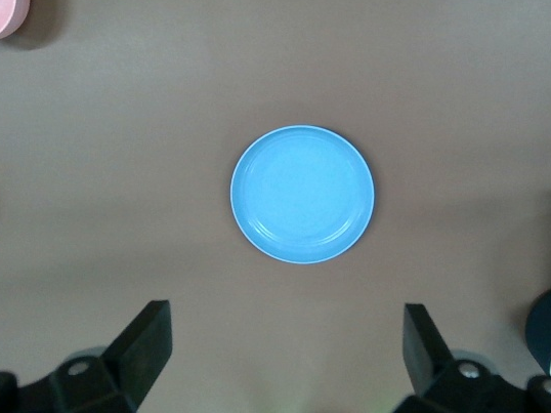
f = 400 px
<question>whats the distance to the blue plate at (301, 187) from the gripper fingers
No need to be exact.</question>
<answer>About 0.40 m.</answer>
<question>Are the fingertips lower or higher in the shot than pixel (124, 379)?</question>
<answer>Higher.</answer>
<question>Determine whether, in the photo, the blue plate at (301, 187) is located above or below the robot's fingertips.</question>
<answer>Above.</answer>
